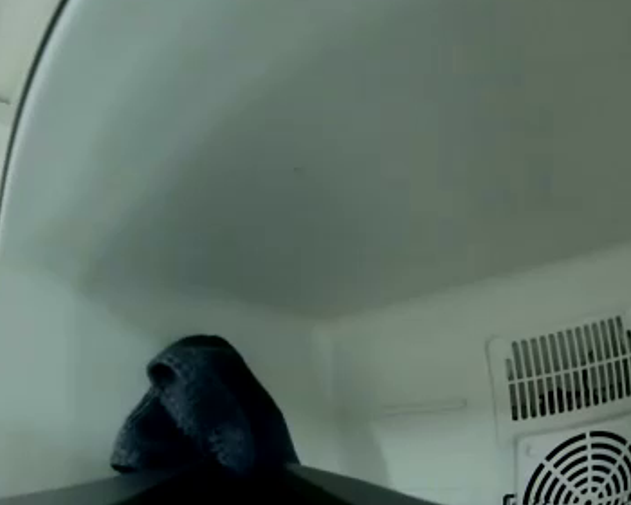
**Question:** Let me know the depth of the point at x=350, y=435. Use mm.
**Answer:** 174 mm, roughly.

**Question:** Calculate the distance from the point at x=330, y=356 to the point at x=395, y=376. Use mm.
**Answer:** Roughly 51 mm.

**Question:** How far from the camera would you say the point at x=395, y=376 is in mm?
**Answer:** That's 178 mm.

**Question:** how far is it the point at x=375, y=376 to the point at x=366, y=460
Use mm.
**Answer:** It's about 63 mm.

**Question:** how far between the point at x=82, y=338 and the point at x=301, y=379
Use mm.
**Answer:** Just about 141 mm.

